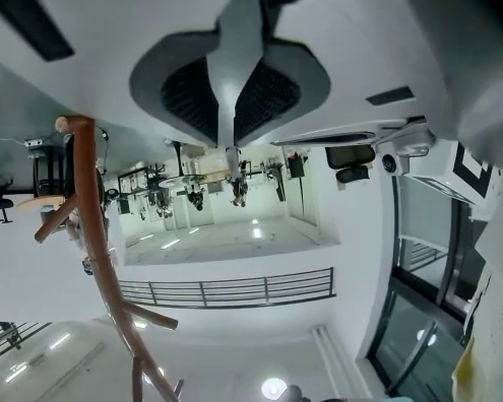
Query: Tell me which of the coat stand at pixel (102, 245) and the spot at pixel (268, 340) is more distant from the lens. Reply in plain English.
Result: Depth comparison of the coat stand at pixel (102, 245) and the spot at pixel (268, 340): the farther is the spot at pixel (268, 340).
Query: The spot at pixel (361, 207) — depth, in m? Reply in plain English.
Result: From the lens, the spot at pixel (361, 207) is about 2.47 meters away.
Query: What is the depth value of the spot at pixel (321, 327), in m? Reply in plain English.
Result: Along the camera's viewing axis, the spot at pixel (321, 327) is 3.33 meters out.
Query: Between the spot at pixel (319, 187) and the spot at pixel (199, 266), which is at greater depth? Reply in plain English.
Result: Of the spot at pixel (319, 187) and the spot at pixel (199, 266), the camera is farther from the spot at pixel (319, 187).
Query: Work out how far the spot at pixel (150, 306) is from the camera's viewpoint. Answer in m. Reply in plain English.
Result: Measured from the camera, the spot at pixel (150, 306) is 3.37 meters away.
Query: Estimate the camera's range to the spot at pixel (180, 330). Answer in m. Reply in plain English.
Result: The camera depth at the spot at pixel (180, 330) is 3.40 meters.
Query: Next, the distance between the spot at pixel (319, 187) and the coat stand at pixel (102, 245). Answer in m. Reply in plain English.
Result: distance from the spot at pixel (319, 187) to the coat stand at pixel (102, 245) is roughly 4.44 meters
